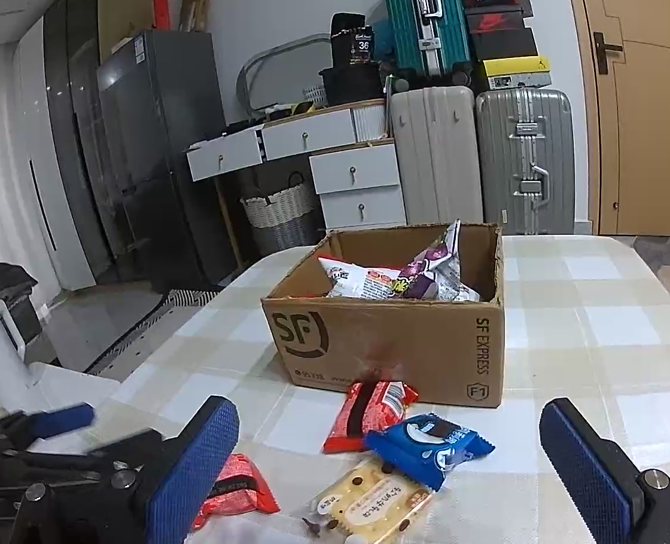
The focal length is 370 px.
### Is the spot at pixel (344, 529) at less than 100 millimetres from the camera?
nope

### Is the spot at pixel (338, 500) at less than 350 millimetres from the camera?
yep

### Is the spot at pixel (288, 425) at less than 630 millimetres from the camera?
yep

